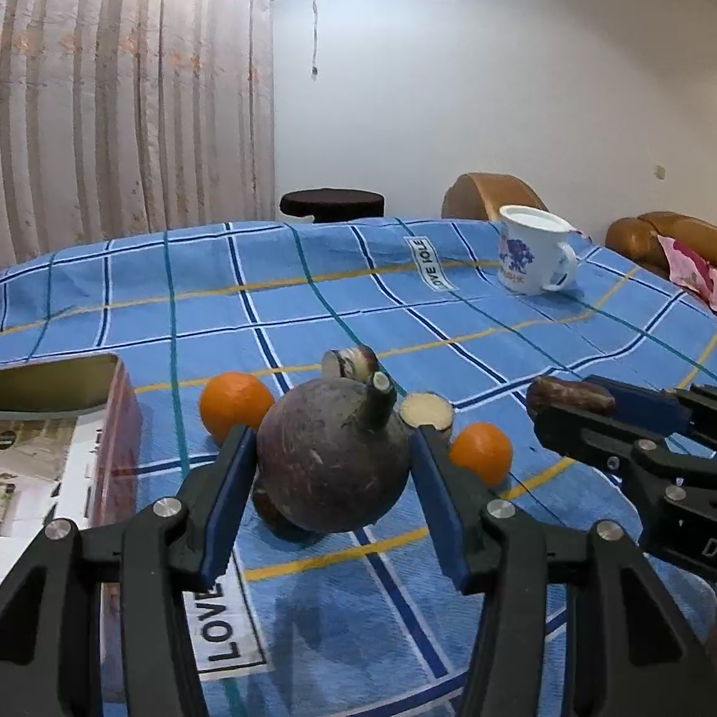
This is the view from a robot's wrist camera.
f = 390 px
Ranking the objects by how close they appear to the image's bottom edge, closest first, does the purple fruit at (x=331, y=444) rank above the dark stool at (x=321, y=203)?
Yes
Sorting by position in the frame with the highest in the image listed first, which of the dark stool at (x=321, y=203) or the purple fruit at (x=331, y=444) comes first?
The dark stool
